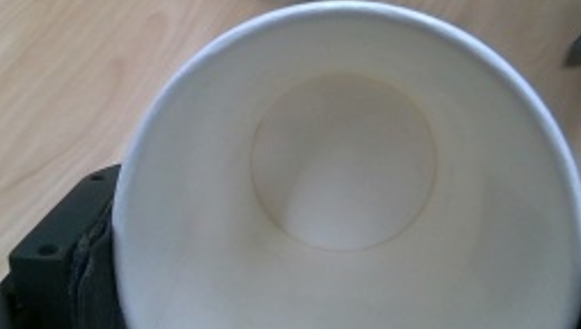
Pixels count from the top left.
What's the straight distance from the surface at 156,295 over to the surface at 552,154? I need it in m. Roughly is fine. Just the number. 0.07
nearer the camera? the surface at 99,76 or the surface at 552,154 surface at 552,154
What's the camera depth reading for the surface at 156,295? I need it in m. Roughly is fine. Just the number. 0.08
Which lies at the greater depth: the surface at 579,3 or the surface at 373,174? surface at 579,3
Is the surface at 122,76 at less than 0.12 metres from the camera? no
Using depth, how far is the surface at 373,174 from the surface at 122,76? I need it in m. Roughly is fine. Just the number. 0.20
how far apart the surface at 579,3 and the surface at 99,76
I need it in m. Roughly is fine. Just the number. 0.35
